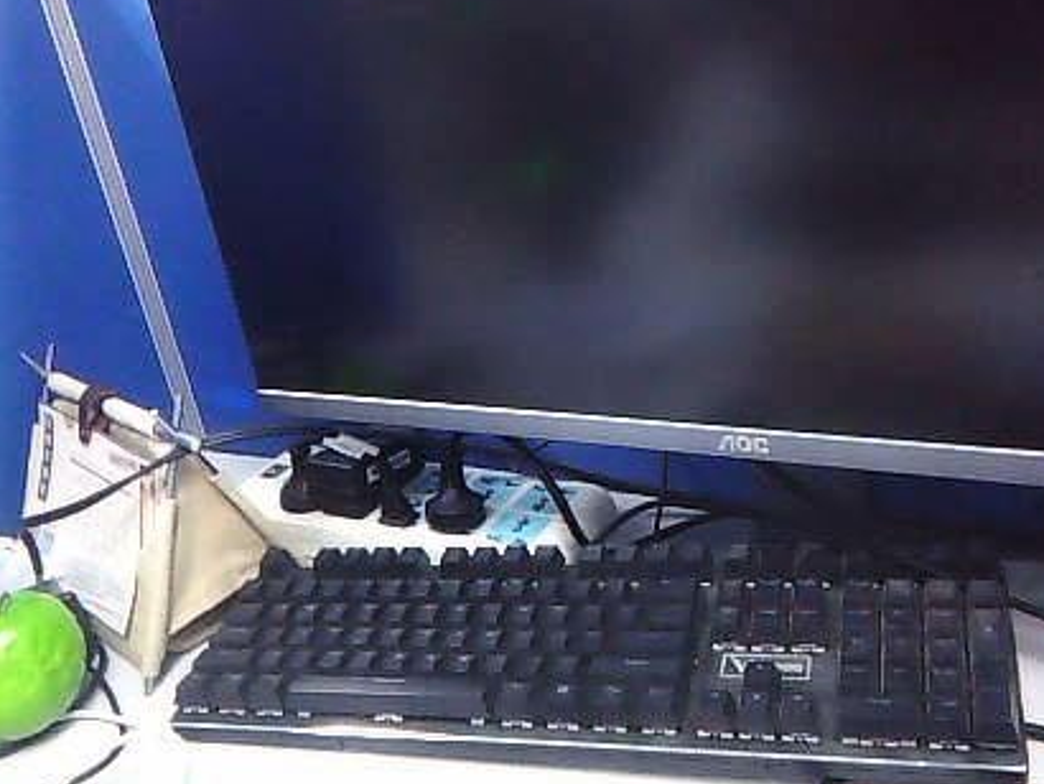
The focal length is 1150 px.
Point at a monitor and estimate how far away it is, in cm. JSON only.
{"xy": [808, 128], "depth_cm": 46.3}
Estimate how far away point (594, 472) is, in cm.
77.3
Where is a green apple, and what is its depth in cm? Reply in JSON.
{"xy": [11, 663], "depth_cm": 63.8}
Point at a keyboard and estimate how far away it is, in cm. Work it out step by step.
Location: (790, 663)
Opposite edges: (220, 631), (1016, 674)
Span in pixels = √((1016 - 220)² + (674 - 631)²) = 797 px
Actual span ≈ 42.1 cm
Depth = focal length × actual span / span in pixels = 1150 × 42.1 / 797 = 60.7 cm
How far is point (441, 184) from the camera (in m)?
0.564
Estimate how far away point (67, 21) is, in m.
0.846
